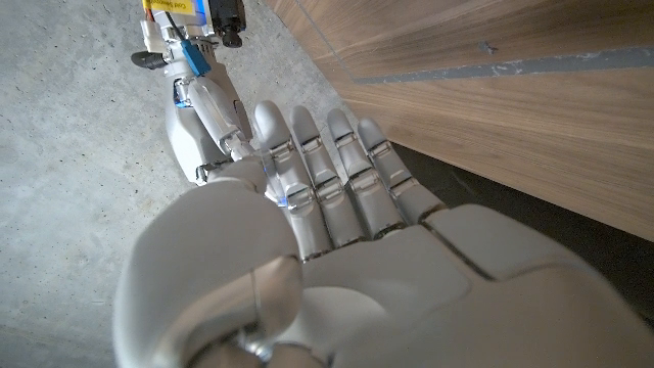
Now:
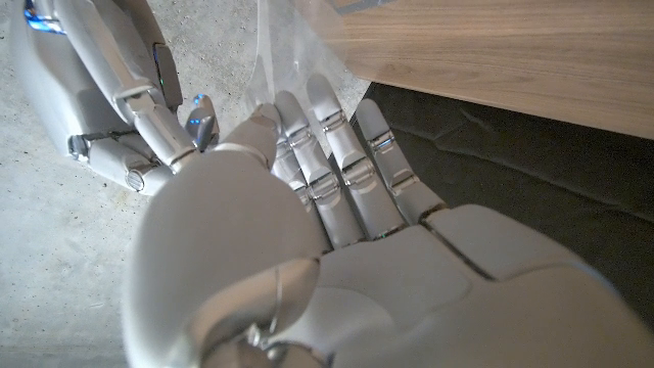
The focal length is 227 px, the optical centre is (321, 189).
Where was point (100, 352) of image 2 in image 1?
[87, 352]
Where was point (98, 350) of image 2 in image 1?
[86, 349]
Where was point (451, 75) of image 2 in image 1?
[442, 143]
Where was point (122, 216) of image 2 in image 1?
[143, 221]
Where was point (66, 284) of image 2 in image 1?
[79, 276]
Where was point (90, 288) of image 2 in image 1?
[97, 284]
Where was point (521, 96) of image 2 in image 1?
[496, 170]
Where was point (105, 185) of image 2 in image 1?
[136, 191]
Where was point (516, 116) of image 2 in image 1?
[496, 185]
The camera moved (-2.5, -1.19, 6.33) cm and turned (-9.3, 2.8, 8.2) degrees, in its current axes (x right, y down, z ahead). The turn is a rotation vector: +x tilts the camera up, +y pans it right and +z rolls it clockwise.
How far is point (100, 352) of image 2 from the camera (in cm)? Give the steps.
Same point in image 1: (87, 352)
Lens distortion: small, but non-square pixels can throw off triangulation
Estimated depth ≈ 90.5 cm
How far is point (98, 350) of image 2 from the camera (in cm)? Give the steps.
Same point in image 1: (86, 349)
Lens distortion: small, but non-square pixels can throw off triangulation
Estimated depth ≈ 89.7 cm
